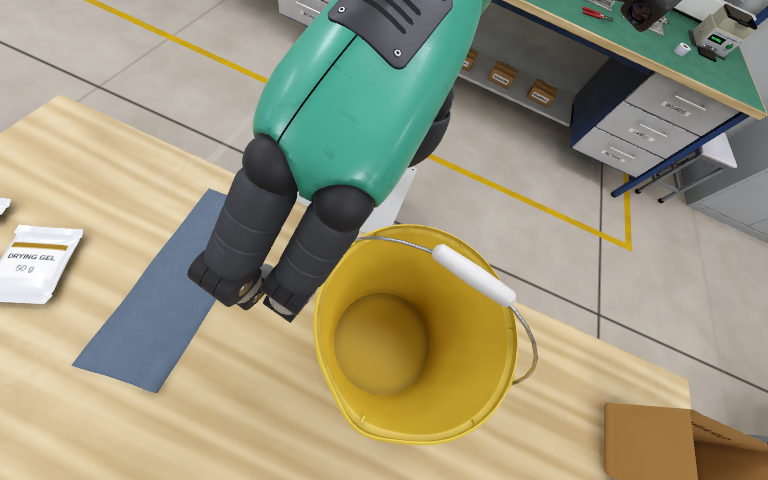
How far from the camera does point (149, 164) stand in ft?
2.227

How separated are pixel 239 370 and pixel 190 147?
5.155 ft

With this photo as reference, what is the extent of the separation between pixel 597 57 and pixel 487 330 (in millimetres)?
2624

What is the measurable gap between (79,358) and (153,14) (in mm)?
2566

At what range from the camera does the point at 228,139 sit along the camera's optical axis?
67.67 inches

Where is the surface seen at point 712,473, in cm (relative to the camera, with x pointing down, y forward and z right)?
(47.8, 59.9, 67.2)

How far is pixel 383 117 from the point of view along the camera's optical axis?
4.12 inches

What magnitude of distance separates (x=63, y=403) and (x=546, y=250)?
2.079m

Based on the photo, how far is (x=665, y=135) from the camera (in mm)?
1701

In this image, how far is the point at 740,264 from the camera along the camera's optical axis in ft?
7.087

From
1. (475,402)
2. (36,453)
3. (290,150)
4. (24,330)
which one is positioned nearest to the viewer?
(290,150)

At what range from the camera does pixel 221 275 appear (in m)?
0.124

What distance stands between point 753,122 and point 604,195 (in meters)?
1.141

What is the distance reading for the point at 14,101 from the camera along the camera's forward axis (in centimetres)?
154.9

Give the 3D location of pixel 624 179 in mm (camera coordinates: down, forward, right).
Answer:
(-476, 2304, 1894)

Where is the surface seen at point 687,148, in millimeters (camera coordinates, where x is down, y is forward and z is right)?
(-544, 1738, 1803)

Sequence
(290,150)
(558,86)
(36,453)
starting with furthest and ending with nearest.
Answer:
1. (558,86)
2. (36,453)
3. (290,150)

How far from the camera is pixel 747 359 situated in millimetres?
1807

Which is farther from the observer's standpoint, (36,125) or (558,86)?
(558,86)

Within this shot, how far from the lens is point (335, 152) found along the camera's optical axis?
0.101 m

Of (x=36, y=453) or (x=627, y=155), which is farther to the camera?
(x=627, y=155)

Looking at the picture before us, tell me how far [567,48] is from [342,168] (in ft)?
9.252

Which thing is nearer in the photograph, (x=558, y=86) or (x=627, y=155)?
(x=627, y=155)
